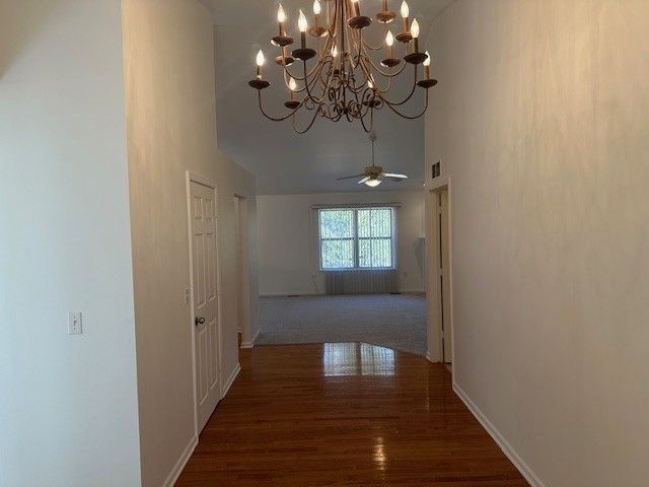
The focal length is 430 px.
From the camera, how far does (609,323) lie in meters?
1.78

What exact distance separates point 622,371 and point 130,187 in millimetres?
2324

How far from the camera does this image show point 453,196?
3.74 m

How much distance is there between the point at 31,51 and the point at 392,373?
394 cm

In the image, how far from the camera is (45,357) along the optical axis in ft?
7.00

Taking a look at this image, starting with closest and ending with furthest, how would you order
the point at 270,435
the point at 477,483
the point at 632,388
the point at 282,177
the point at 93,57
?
the point at 632,388 < the point at 93,57 < the point at 477,483 < the point at 270,435 < the point at 282,177

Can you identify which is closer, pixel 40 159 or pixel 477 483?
pixel 40 159

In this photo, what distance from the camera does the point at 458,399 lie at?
12.3 ft

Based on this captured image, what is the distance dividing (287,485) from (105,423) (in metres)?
1.08

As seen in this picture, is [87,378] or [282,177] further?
[282,177]

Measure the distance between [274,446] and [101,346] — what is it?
145 centimetres

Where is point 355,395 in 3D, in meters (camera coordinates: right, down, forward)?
(0.28, 1.38, 3.92)

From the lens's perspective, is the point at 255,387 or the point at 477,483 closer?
the point at 477,483

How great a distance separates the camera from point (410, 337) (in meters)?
6.05

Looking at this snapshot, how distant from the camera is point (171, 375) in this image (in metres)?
2.65

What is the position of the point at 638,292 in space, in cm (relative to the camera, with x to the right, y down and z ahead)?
(117, 18, 160)

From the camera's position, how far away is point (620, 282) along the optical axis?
1703mm

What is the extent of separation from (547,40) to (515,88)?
1.22ft

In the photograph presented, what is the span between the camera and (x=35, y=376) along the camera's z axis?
214 cm

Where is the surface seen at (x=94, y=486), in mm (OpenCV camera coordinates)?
(-1144, 1210, 2148)

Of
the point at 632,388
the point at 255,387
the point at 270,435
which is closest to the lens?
the point at 632,388

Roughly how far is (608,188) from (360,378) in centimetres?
316

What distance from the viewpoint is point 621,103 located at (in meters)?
1.67
